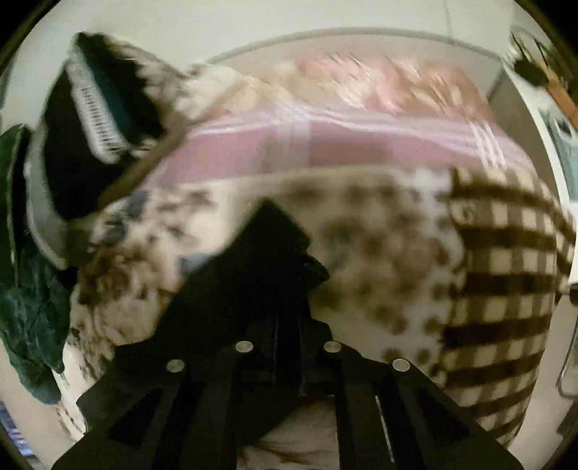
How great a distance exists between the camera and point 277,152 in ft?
0.47

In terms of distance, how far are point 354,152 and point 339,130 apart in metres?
0.02

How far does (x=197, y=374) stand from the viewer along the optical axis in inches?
2.48

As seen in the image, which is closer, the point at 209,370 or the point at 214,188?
the point at 209,370

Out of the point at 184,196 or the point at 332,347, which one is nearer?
the point at 332,347

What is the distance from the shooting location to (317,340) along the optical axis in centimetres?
8.6

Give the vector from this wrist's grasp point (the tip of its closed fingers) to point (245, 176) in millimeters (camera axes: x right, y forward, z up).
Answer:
(-29, 17, 85)

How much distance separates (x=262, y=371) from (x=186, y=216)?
0.12m

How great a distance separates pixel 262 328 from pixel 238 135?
13.8 cm

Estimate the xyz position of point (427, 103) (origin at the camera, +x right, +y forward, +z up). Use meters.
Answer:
(0.115, 0.126, 0.118)

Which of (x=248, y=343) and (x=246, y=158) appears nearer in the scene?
(x=248, y=343)

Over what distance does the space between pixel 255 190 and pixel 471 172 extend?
15.6 centimetres

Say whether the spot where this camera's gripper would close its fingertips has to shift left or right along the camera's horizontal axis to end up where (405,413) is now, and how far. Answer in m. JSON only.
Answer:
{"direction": "right", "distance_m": 0.031}

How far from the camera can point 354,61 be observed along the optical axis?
0.473ft

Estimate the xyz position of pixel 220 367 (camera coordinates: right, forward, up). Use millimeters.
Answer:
(-22, 66, -40)

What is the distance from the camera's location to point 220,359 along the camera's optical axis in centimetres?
6.9

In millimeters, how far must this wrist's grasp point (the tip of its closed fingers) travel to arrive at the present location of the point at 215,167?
112

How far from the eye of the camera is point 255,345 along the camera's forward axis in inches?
3.23

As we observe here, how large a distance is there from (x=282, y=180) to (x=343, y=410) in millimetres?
129

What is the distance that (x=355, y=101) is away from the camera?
14.0 cm

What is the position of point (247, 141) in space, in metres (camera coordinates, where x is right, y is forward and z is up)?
(-0.029, 0.151, 0.079)

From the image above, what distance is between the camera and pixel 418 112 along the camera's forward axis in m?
0.13

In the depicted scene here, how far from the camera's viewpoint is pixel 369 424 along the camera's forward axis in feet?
0.13
